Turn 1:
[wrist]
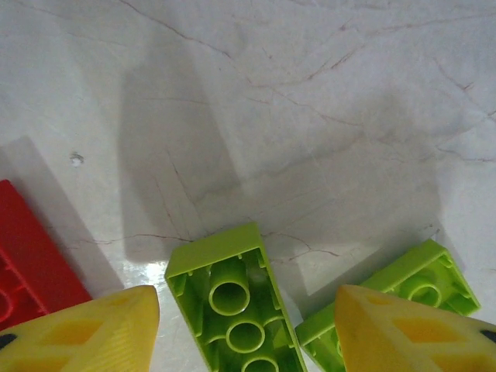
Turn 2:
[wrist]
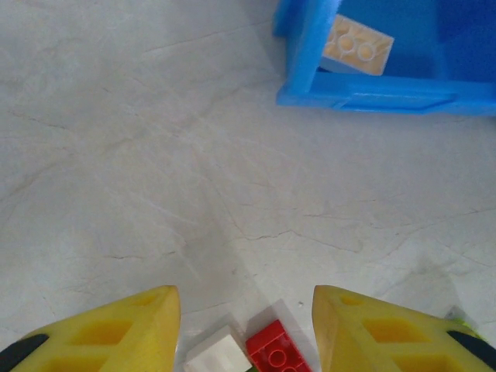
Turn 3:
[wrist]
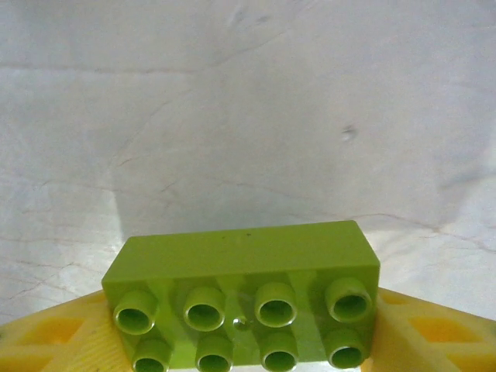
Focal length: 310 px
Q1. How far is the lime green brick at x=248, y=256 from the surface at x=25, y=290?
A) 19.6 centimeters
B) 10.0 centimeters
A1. B) 10.0 centimeters

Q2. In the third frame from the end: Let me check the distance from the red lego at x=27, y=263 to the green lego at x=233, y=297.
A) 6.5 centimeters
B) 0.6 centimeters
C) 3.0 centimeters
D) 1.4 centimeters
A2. A) 6.5 centimeters

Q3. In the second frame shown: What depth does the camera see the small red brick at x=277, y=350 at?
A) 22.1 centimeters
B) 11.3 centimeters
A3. A) 22.1 centimeters

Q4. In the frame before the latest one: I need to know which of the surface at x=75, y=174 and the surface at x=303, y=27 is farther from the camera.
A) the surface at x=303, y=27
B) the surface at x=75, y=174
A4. B) the surface at x=75, y=174

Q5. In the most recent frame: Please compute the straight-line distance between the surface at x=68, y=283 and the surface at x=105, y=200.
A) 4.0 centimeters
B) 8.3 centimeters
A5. A) 4.0 centimeters

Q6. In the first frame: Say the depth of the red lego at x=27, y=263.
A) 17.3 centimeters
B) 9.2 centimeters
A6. B) 9.2 centimeters

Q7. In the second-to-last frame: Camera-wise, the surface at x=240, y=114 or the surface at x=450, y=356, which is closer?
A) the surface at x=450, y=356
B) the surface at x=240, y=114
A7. A) the surface at x=450, y=356

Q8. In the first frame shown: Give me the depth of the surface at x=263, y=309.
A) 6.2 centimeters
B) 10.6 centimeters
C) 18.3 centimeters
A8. B) 10.6 centimeters

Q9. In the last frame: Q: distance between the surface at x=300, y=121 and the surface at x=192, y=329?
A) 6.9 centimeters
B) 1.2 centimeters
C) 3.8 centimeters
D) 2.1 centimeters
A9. A) 6.9 centimeters

